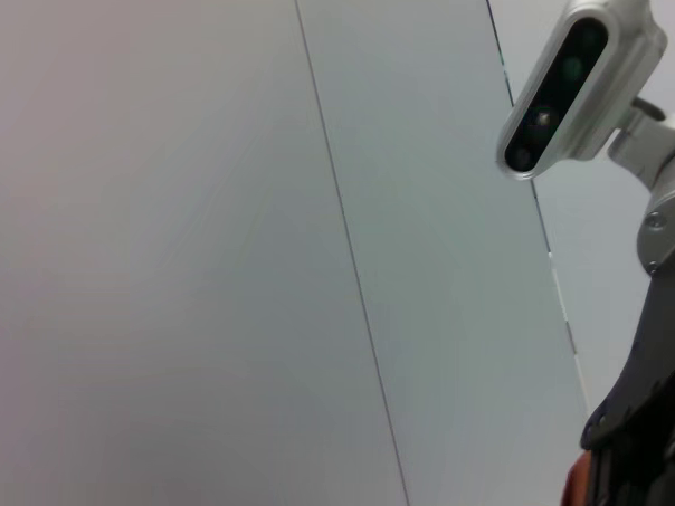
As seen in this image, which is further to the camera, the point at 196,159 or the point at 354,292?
the point at 354,292

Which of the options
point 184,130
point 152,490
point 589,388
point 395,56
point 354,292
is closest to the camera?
point 152,490

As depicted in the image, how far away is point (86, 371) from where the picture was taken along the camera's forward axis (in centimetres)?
43.5

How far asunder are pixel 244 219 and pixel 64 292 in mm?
159

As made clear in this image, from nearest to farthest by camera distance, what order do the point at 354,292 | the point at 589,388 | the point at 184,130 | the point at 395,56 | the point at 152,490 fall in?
the point at 152,490, the point at 184,130, the point at 354,292, the point at 395,56, the point at 589,388

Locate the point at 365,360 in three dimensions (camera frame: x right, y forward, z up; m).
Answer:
(0.026, 0.618, -0.098)

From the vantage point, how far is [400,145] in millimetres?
721

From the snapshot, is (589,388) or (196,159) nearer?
(196,159)

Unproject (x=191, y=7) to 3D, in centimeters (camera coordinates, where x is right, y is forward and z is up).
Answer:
(-11.8, 55.4, 19.9)

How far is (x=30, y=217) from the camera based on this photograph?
430mm

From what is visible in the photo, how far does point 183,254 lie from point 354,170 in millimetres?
220

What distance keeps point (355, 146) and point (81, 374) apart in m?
0.347

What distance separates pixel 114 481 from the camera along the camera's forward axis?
43.3cm

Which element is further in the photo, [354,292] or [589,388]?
[589,388]

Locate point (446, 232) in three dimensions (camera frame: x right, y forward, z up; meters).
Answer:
(0.120, 0.752, 0.022)

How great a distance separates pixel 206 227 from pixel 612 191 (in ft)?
1.864

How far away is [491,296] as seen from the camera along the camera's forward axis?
2.594ft

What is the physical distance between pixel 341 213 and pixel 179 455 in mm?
266

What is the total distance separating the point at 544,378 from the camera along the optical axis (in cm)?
83.9

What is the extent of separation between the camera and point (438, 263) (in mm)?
731

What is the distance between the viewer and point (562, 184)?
902 mm

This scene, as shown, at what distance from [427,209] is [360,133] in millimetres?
118

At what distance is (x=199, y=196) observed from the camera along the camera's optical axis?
0.523 metres
